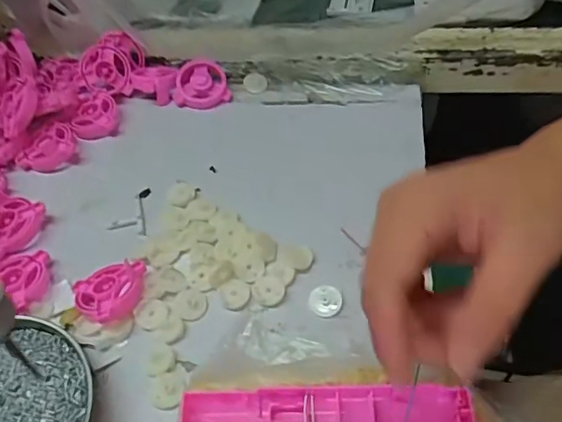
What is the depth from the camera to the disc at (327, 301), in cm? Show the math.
Edge pixels: (308, 301), (343, 301)
Physical size parallel to the image plane ≈ 2.5 cm
Size in pixels = 343 - 308 = 35 px
Focal length ≈ 540 px
Depth = focal length · physical size / size in pixels = 540 · 2.5 / 35 = 38.6 cm
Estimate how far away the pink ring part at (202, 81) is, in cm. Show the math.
Edge pixels: (172, 93), (231, 93)
Physical size parallel to the image plane ≈ 5.8 cm
Size in pixels = 231 - 172 = 59 px
Depth = focal length · physical size / size in pixels = 540 · 5.8 / 59 = 53.1 cm
